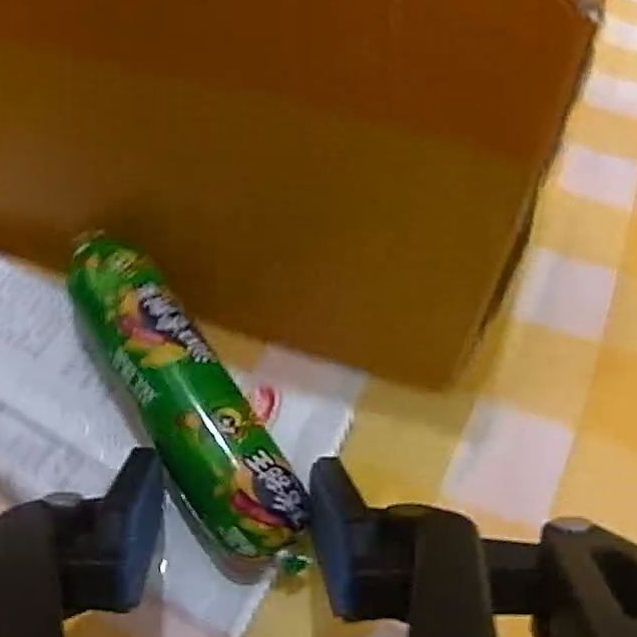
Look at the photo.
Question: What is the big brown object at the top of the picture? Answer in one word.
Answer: Box

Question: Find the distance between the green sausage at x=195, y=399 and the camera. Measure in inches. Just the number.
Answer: 5.5

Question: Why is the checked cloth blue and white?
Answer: It isn't; it's yellow and white.

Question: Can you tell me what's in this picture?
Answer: A green-wrapped sausage lies on a white packet between the dark jaws of a gripper, next to a brown cardboard box on a yellow and white checked cloth.

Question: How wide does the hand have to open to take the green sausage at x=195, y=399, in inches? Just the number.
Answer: 0.8

